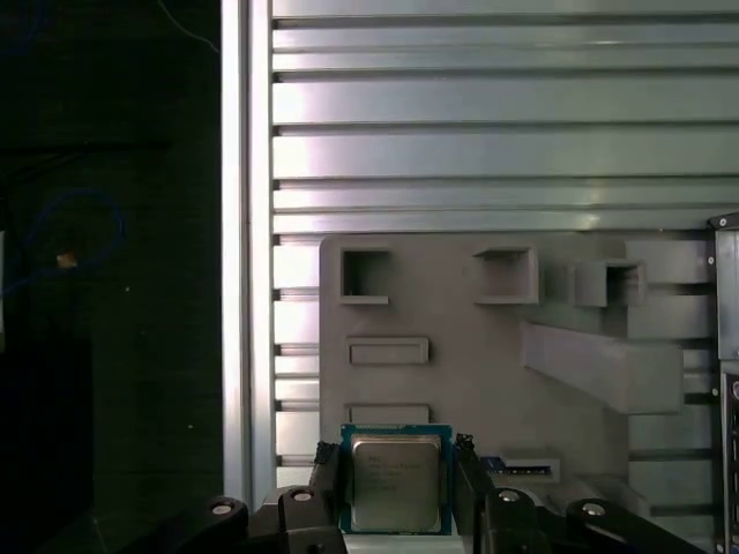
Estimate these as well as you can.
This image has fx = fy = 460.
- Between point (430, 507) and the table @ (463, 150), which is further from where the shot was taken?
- The table @ (463, 150)
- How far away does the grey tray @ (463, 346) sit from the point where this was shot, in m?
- Approximately 0.322 m
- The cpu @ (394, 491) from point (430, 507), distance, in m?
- Approximately 0.012 m
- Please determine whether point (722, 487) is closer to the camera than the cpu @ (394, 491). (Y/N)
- N
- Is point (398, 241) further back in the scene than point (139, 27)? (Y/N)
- N
